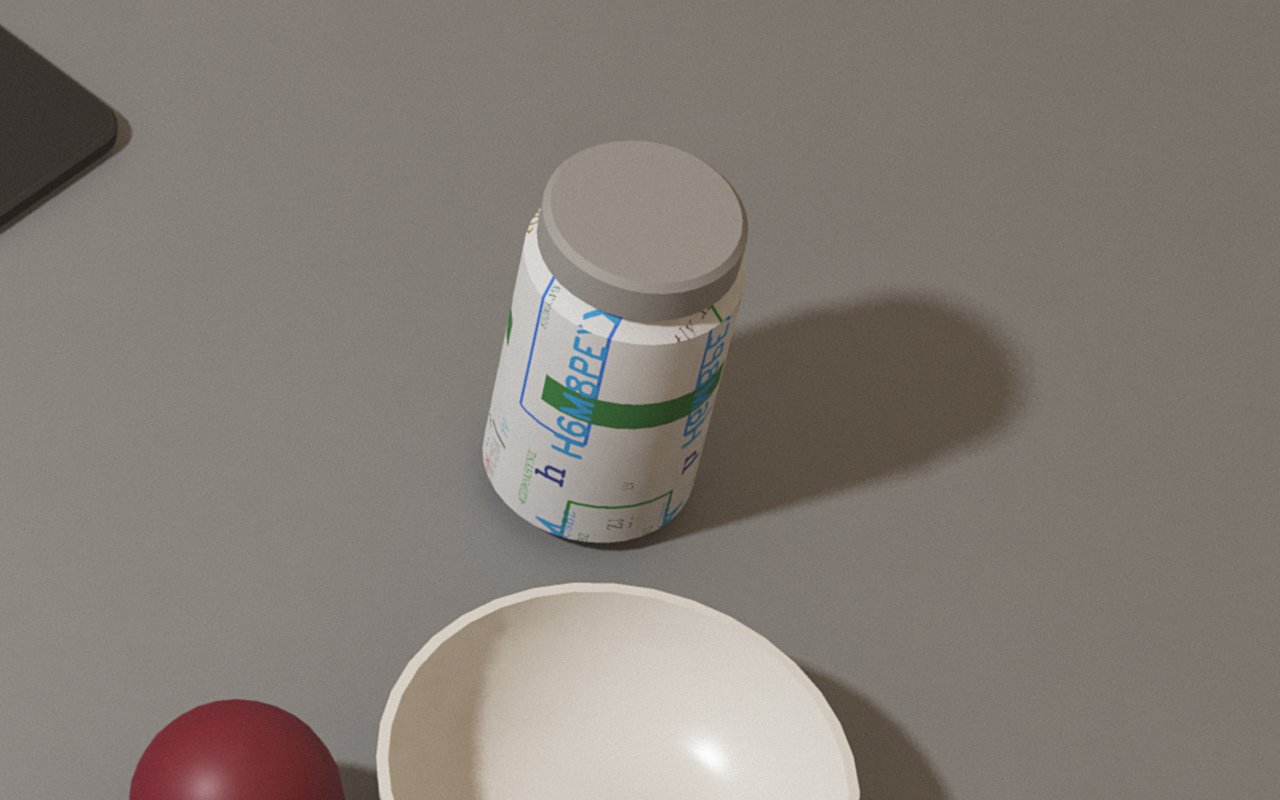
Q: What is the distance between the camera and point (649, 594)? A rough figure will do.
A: 132 centimeters
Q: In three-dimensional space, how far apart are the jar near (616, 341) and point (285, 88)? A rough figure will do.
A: 21 centimeters
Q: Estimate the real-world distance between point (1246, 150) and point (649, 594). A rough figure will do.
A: 31 centimeters
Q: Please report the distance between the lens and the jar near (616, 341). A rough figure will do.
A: 131 centimeters
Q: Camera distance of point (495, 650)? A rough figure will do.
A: 131 centimeters
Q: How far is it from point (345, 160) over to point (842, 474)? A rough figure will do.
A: 18 centimeters
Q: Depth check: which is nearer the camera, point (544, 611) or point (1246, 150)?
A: point (544, 611)
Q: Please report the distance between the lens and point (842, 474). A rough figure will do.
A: 141 centimeters
